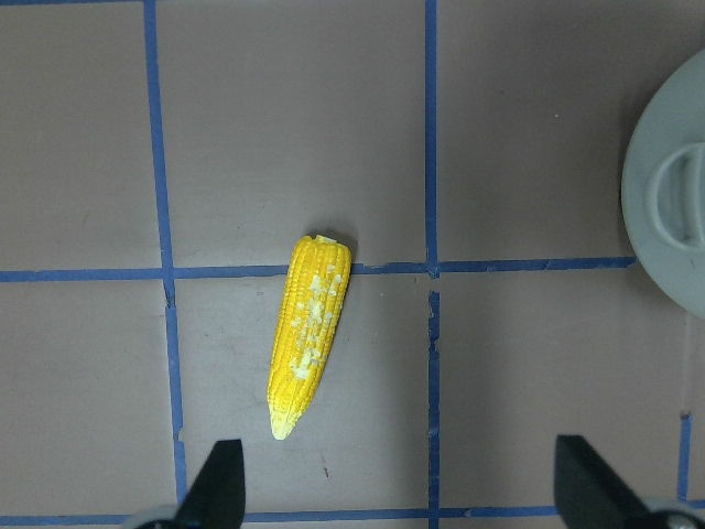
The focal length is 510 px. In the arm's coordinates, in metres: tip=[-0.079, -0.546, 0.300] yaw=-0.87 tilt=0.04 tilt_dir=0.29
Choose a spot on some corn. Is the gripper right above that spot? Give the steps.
Corn: pixel (320, 267)
Where the gripper would land: (366, 303)
Error right in the picture ~ -0.039 m
Error up in the picture ~ 0.038 m
Picture right, in the arm's axes = (cos(yaw), sin(yaw)) = (cos(-0.87), sin(-0.87)) = (0.645, -0.764)
Picture up, in the arm's axes = (-sin(yaw), cos(yaw)) = (0.764, 0.645)
Move = error right * picture right + error up * picture up = -0.039 * (0.645, -0.764) + 0.038 * (0.764, 0.645) = (0.004, 0.054) m
Target = tip + move = (-0.079, -0.546) + (0.004, 0.054) = (-0.075, -0.492) m
Distance to move = sqrt(0.004**2 + 0.054**2) = 0.054 m
Lined up (within 0.02 m)? 0.054 >= 0.02, so no
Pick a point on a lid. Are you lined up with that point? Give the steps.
Lid: pixel (664, 164)
Where the gripper would land: (366, 303)
Error right in the picture ~ 0.190 m
Error up in the picture ~ 0.106 m
Picture right, in the arm's axes = (cos(yaw), sin(yaw)) = (cos(-0.87), sin(-0.87)) = (0.645, -0.764)
Picture up, in the arm's axes = (-sin(yaw), cos(yaw)) = (0.764, 0.645)
Move = error right * picture right + error up * picture up = 0.190 * (0.645, -0.764) + 0.106 * (0.764, 0.645) = (0.204, -0.077) m
Target = tip + move = (-0.079, -0.546) + (0.204, -0.077) = (0.125, -0.623) m
Distance to move = sqrt(0.204**2 + (-0.077)**2) = 0.218 m
Lined up (within 0.02 m)? 0.218 >= 0.02, so no
